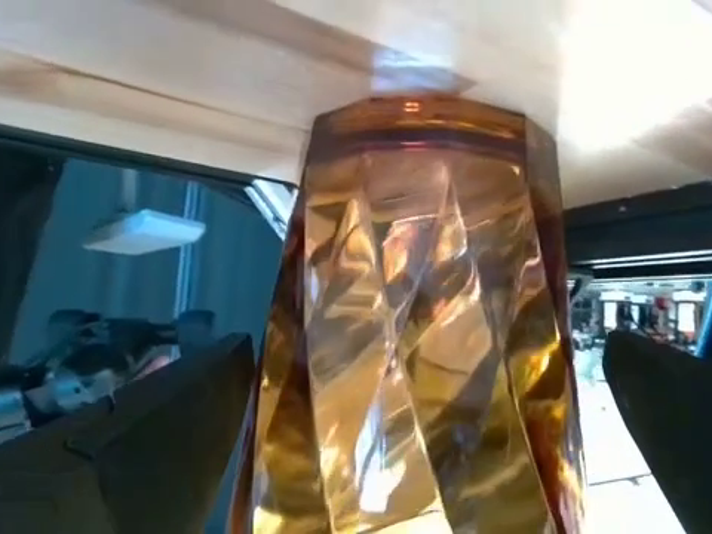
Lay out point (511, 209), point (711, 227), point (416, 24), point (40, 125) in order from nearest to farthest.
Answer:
point (416, 24), point (511, 209), point (40, 125), point (711, 227)

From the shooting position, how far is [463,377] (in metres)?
0.082

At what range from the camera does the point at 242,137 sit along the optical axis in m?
0.117

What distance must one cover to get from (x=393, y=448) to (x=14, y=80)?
99 millimetres

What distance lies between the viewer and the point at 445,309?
83mm

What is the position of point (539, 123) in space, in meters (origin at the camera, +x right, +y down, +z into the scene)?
(0.037, -0.029, 0.094)

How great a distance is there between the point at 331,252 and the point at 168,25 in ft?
0.141

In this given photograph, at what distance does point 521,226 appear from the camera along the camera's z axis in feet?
0.285

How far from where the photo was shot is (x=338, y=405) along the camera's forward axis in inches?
3.29

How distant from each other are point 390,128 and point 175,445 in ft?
0.211

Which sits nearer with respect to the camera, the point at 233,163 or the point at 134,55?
the point at 134,55

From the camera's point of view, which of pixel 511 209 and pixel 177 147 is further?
pixel 177 147

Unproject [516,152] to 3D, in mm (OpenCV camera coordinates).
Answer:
(30, -22, 88)

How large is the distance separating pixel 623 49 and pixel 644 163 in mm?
53

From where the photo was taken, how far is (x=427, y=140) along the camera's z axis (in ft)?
0.282

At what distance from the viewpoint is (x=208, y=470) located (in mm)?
88

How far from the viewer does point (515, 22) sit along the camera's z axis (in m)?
0.063
